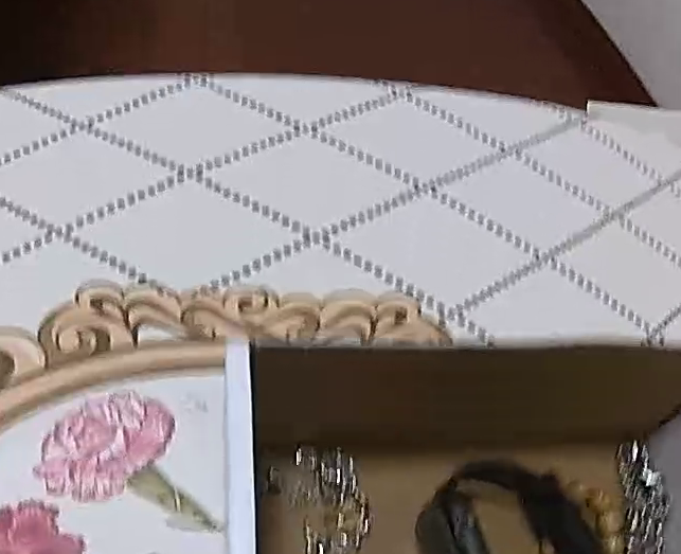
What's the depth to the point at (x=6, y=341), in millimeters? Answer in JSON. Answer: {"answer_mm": 218}
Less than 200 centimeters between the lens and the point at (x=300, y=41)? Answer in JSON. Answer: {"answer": true}
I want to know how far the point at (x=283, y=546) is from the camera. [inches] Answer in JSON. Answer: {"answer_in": 7.6}
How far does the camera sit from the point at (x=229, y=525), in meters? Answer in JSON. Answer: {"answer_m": 0.129}
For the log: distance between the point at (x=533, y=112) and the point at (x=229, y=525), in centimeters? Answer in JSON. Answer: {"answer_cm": 30.1}
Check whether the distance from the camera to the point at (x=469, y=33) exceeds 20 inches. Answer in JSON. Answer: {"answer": true}
